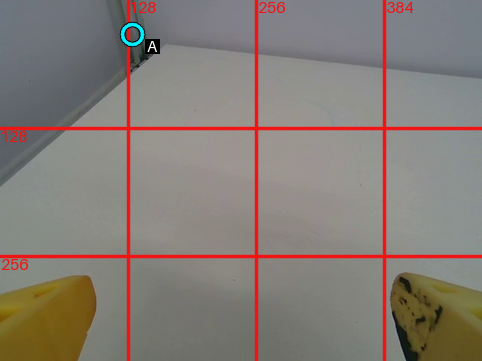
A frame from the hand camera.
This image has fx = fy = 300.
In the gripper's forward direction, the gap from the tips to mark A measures 40.4 centimeters.
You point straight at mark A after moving 16.3 centimeters to the left and 7.5 centimeters up.
